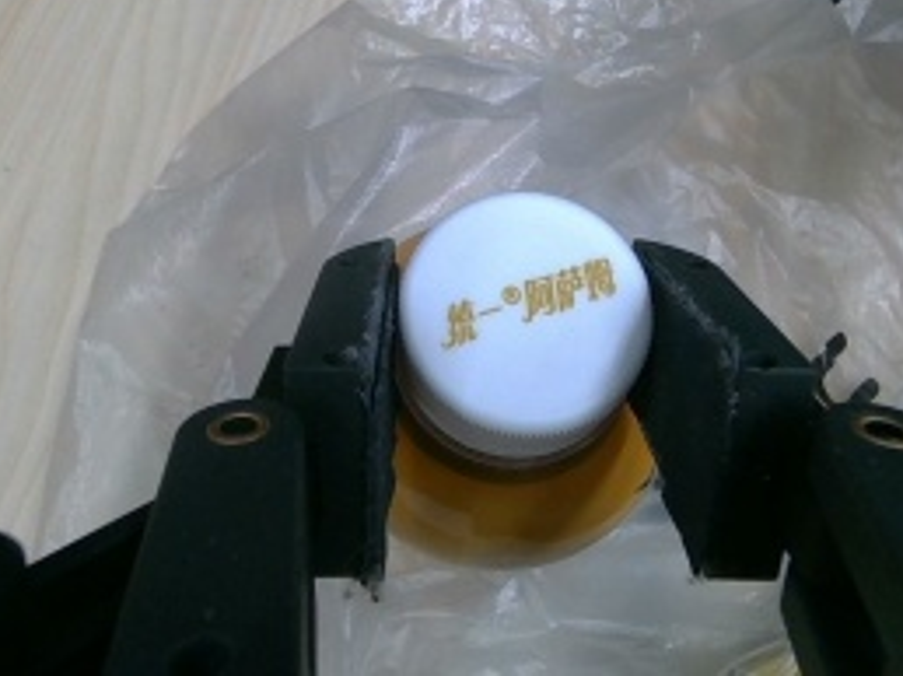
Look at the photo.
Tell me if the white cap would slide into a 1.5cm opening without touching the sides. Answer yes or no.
no
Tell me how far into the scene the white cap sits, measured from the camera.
around 9.0cm
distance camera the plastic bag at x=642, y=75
around 24.1cm
